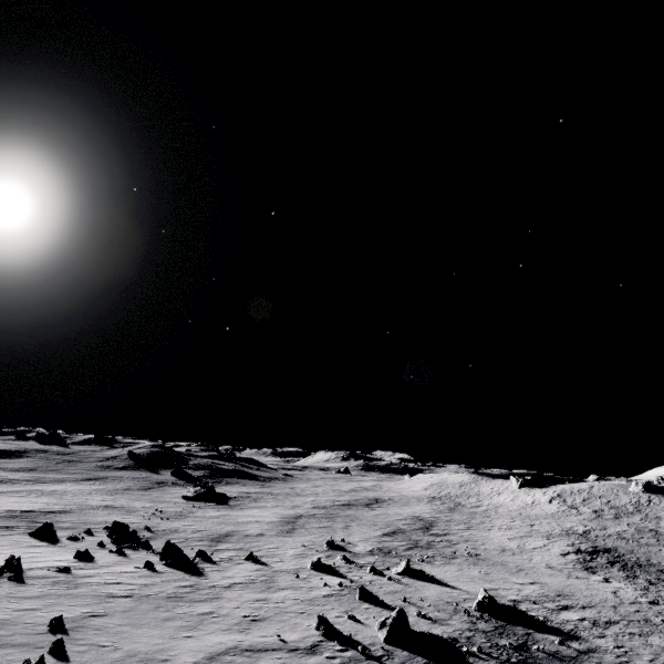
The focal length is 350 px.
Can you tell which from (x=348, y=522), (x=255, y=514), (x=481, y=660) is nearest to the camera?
(x=481, y=660)

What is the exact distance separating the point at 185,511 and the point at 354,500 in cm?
3579

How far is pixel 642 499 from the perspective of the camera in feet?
197

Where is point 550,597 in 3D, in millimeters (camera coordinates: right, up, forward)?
(14825, -18177, 23947)

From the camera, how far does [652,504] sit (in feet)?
189

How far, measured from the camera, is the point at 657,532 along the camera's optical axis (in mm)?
45946

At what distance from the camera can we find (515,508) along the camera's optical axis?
6309 centimetres

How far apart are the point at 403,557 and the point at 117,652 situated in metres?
26.1

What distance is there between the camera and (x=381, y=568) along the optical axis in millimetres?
27455

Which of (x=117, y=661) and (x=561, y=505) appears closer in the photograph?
(x=117, y=661)

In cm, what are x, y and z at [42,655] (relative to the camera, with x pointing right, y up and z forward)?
(-831, -934, 986)

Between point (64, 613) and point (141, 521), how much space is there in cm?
2947

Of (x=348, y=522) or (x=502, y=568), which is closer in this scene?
(x=502, y=568)

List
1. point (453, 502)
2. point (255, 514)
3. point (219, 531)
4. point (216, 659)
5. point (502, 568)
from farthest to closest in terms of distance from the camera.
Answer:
point (453, 502) → point (255, 514) → point (219, 531) → point (502, 568) → point (216, 659)

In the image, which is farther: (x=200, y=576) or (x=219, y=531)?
(x=219, y=531)

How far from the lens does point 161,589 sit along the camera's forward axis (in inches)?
730

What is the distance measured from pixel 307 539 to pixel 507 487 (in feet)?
203

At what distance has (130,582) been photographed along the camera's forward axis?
62.8ft

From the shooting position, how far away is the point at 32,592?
1580cm

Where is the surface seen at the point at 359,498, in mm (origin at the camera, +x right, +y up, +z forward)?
(5726, -36355, 75659)

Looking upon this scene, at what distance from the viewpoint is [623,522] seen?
50572 mm

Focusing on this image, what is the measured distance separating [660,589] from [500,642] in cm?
2213

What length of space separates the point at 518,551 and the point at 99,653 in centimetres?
3946
